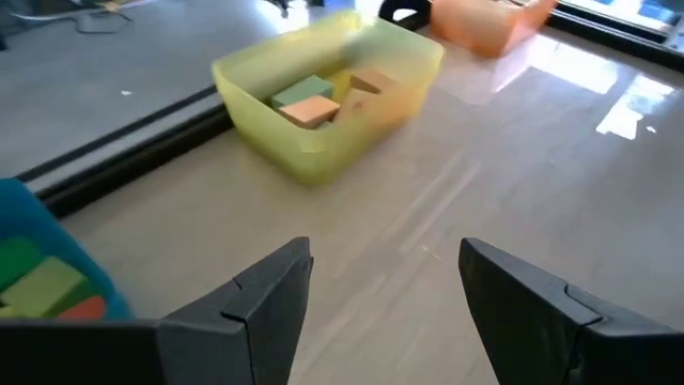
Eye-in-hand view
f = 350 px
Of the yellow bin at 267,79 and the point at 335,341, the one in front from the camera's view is the point at 335,341.
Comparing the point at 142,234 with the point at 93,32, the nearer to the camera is the point at 142,234.
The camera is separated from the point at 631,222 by 29 cm.
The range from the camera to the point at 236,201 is 28 cm.
